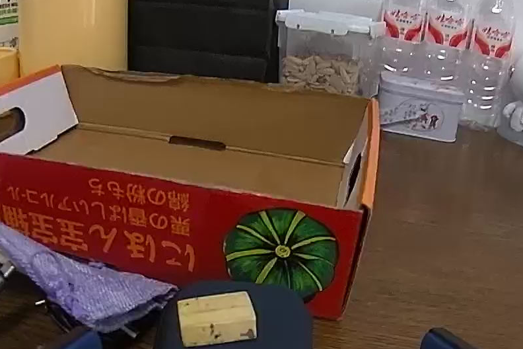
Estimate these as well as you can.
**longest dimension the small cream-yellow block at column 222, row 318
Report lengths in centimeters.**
3.2

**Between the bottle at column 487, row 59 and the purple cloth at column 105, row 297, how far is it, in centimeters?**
58.3

